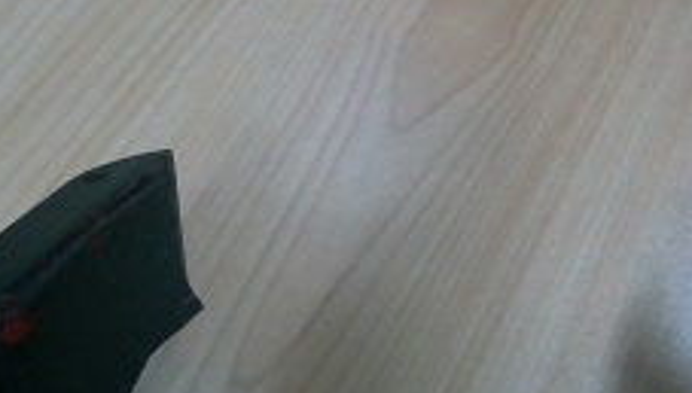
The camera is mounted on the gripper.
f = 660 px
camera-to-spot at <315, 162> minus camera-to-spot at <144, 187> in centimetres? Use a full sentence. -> The range offset of the spot at <315, 162> beyond the spot at <144, 187> is 5.1 centimeters.
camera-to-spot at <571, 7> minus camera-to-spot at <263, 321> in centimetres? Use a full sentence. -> The range offset of the spot at <571, 7> beyond the spot at <263, 321> is 2.3 centimeters.
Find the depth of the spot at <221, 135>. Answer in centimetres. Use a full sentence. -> The spot at <221, 135> appears at a camera distance of 14.4 centimeters.
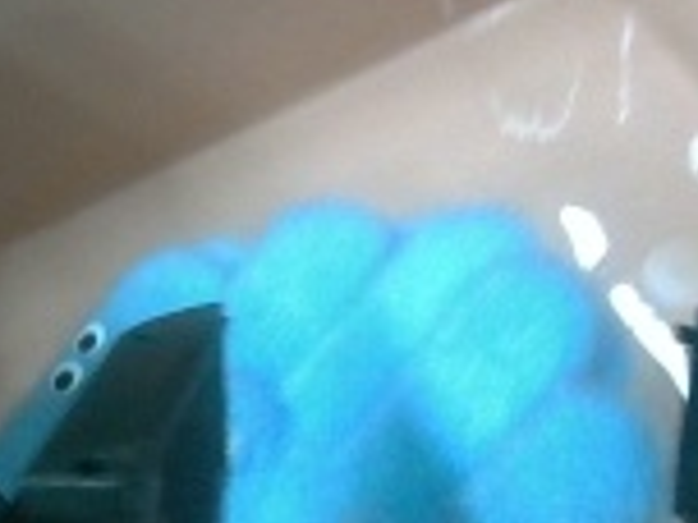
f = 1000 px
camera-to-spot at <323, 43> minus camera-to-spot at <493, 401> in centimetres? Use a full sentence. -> The range offset of the spot at <323, 43> beyond the spot at <493, 401> is 9.8 centimeters.
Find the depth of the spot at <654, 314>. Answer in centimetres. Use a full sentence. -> The spot at <654, 314> appears at a camera distance of 20.4 centimeters.
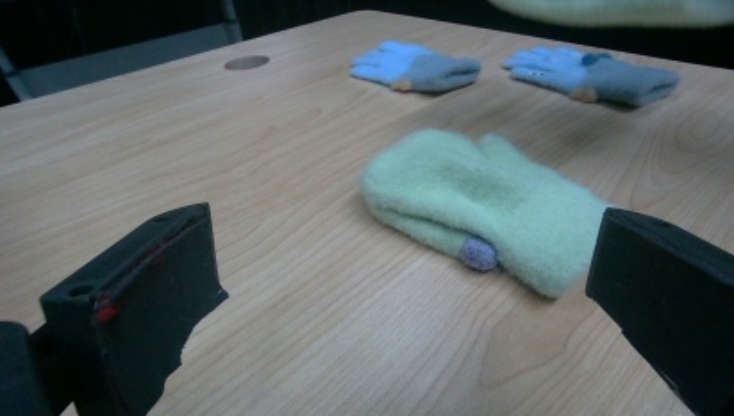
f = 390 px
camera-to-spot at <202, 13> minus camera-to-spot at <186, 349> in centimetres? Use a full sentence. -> The range offset of the spot at <202, 13> beyond the spot at <186, 349> is 129.1 centimeters.
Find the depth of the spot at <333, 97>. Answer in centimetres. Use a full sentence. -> The spot at <333, 97> appears at a camera distance of 33.2 centimeters.
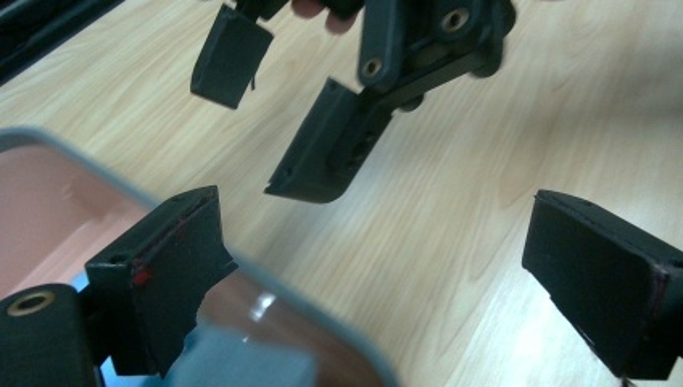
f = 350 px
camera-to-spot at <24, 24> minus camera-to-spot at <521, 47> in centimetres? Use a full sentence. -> The range offset of the spot at <24, 24> beyond the spot at <521, 47> is 118.0 centimeters.
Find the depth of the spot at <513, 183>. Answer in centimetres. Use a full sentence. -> The spot at <513, 183> appears at a camera distance of 25.1 centimeters.
